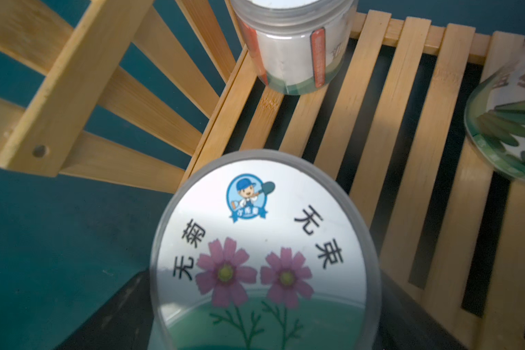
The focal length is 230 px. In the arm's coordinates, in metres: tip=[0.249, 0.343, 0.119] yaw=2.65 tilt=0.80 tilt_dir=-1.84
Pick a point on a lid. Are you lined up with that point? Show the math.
Lid: pixel (267, 283)
Going straight down, the gripper lands at: (252, 286)
Offset right in the picture: about 0.010 m
Offset up in the picture: about 0.004 m
Picture right, in the arm's axes = (cos(yaw), sin(yaw)) = (cos(2.65), sin(2.65)) = (-0.882, 0.472)
Picture up, in the arm's axes = (-sin(yaw), cos(yaw)) = (-0.472, -0.882)
Move = offset right * picture right + offset up * picture up = 0.010 * (-0.882, 0.472) + 0.004 * (-0.472, -0.882) = (-0.011, 0.001) m
New position = tip + move = (0.249, 0.343) + (-0.011, 0.001) = (0.238, 0.344) m
Length of the move = sqrt((-0.011)^2 + 0.001^2) = 0.011 m
Lined up (within 0.02 m)? 0.011 < 0.02, so yes
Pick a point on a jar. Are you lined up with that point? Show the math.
Jar: pixel (294, 0)
Going straight down, the gripper lands at: (252, 286)
Offset right in the picture: about 0.025 m
Offset up in the picture: about 0.131 m
Picture right, in the arm's axes = (cos(yaw), sin(yaw)) = (cos(2.65), sin(2.65)) = (-0.882, 0.472)
Picture up, in the arm's axes = (-sin(yaw), cos(yaw)) = (-0.472, -0.882)
Move = offset right * picture right + offset up * picture up = 0.025 * (-0.882, 0.472) + 0.131 * (-0.472, -0.882) = (-0.084, -0.104) m
New position = tip + move = (0.249, 0.343) + (-0.084, -0.104) = (0.165, 0.239) m
Length of the move = sqrt((-0.084)^2 + (-0.104)^2) = 0.134 m
Lined up (within 0.02 m)? 0.134 >= 0.02, so no
